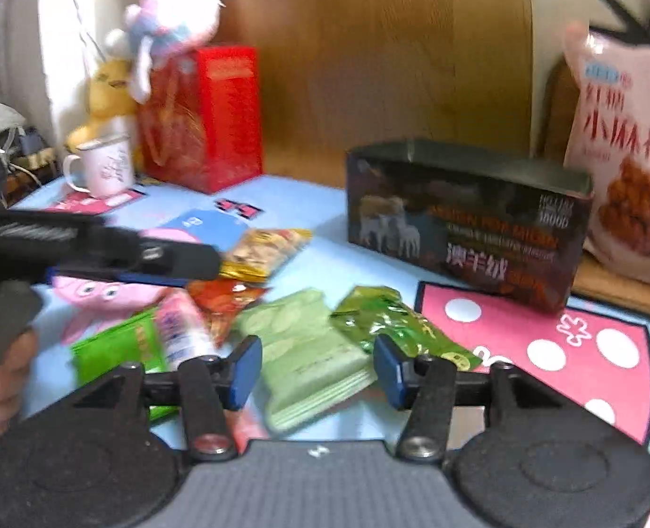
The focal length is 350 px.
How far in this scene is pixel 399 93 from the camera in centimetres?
38.1

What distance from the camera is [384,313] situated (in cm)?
20.0

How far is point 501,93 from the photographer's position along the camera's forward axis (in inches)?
12.63

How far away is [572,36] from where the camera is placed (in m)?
0.229

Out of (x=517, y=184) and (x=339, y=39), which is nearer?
(x=517, y=184)

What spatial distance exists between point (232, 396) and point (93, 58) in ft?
2.991

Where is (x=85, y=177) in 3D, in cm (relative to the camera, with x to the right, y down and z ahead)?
(-37.1, -13.3, 44.4)

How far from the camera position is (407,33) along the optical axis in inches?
13.03

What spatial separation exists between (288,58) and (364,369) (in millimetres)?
425

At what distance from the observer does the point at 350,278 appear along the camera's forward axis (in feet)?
0.879

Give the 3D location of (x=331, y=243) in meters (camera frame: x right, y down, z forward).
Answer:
(0.006, -0.019, 0.318)

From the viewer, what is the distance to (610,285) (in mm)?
232

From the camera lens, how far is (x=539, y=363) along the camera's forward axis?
18.2 cm

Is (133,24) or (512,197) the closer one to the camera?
(512,197)

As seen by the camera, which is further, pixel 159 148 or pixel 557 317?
pixel 159 148

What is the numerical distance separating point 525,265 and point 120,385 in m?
0.241

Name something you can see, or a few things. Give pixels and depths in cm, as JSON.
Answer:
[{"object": "black rectangular box", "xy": [466, 221], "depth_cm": 23.6}, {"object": "pale green leaf-print pack", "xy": [305, 358], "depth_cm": 17.4}]

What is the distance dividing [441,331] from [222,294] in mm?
144
